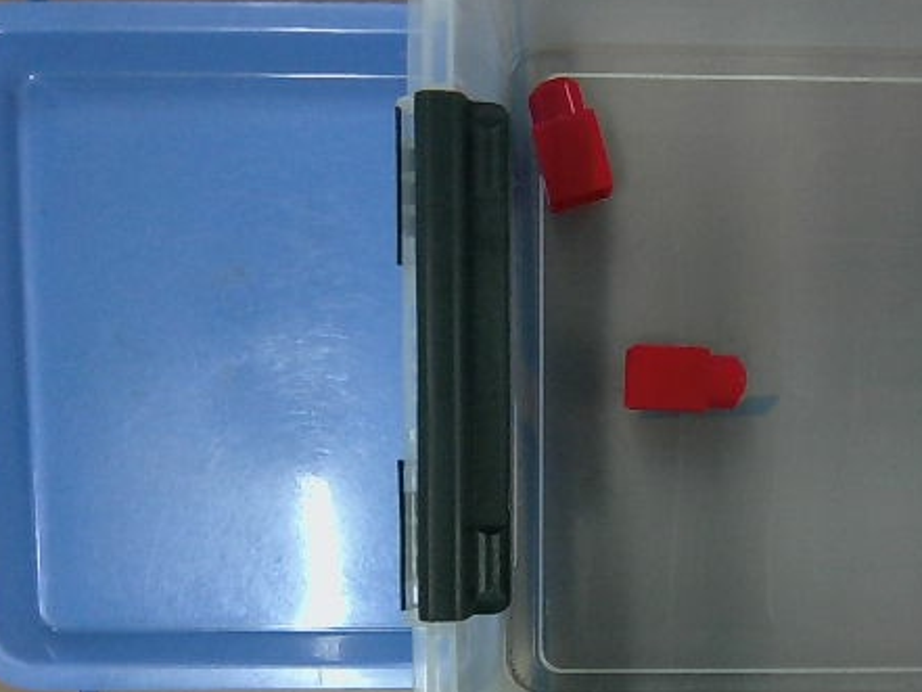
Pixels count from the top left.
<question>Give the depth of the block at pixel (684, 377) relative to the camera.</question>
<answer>46.1 centimetres.</answer>
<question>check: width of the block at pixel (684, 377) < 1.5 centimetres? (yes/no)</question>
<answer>No.</answer>
